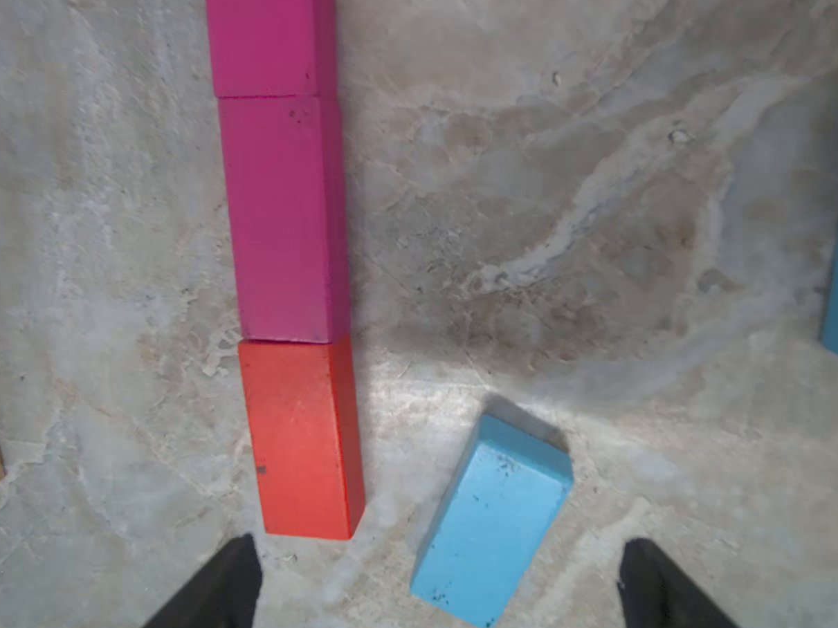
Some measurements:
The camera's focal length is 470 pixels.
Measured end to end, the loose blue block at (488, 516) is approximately 6.3cm.
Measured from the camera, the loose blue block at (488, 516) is 13.6cm away.
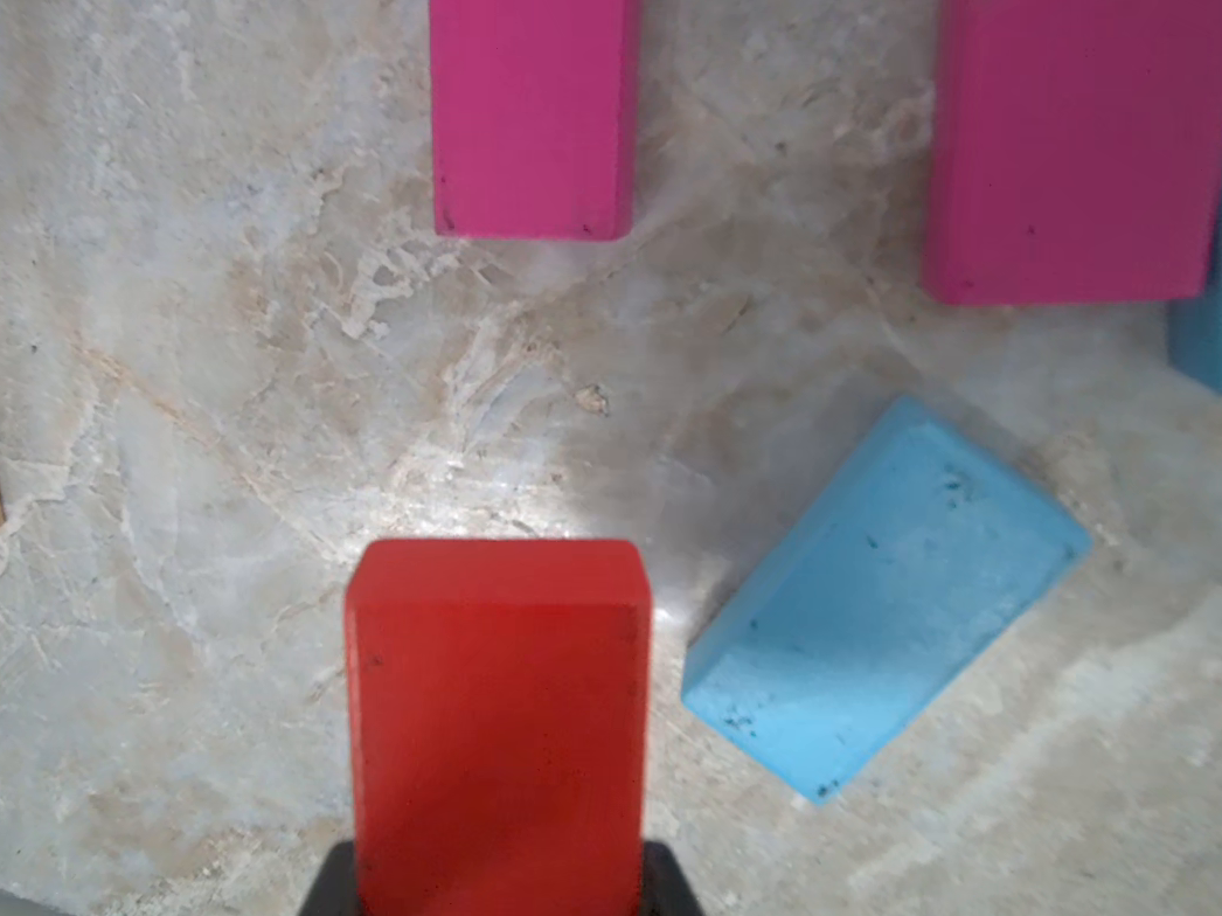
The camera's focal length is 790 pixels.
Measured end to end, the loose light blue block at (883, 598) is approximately 5.8cm.
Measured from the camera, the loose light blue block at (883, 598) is 11.8cm away.
